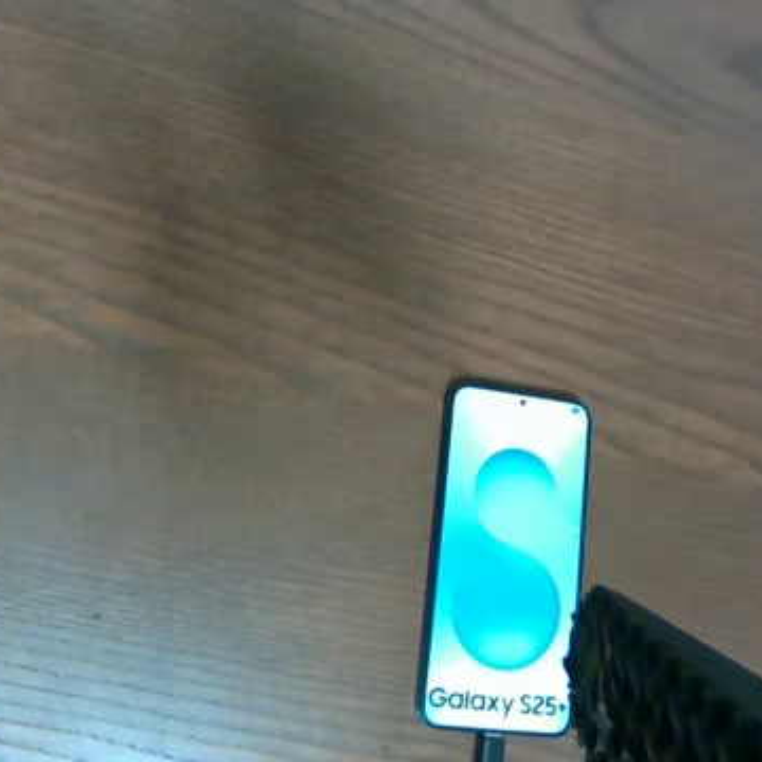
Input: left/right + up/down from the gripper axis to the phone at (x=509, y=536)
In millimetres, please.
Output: Move the gripper 108 millimetres to the right and 135 millimetres down.
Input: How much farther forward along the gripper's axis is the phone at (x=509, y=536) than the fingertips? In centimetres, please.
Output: 18.7 centimetres in the pointing direction.
